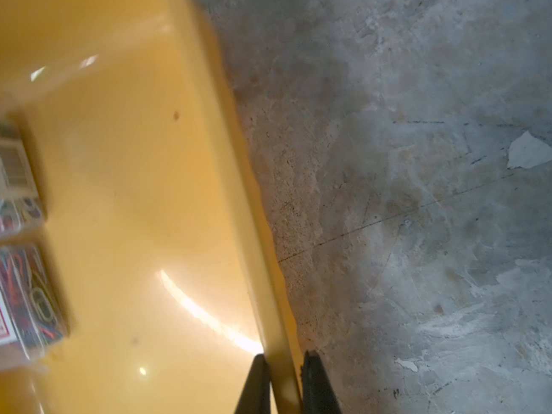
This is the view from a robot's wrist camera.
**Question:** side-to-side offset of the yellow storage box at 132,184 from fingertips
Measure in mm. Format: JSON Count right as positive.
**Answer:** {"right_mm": -87}

